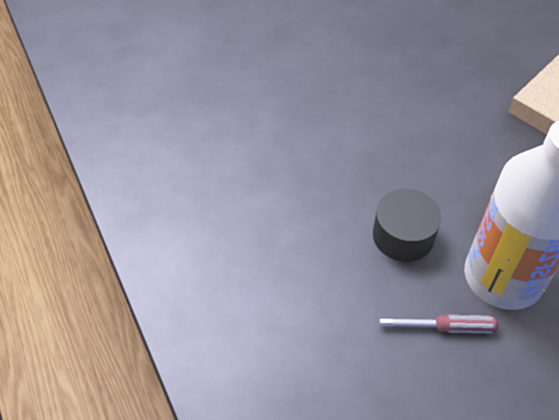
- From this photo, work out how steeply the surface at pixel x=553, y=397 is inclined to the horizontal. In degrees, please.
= 0
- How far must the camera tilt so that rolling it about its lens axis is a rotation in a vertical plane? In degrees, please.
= 54
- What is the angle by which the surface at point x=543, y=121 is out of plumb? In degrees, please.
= 1
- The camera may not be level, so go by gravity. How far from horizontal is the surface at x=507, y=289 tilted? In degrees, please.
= 90
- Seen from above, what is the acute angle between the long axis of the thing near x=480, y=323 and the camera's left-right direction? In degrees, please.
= 1
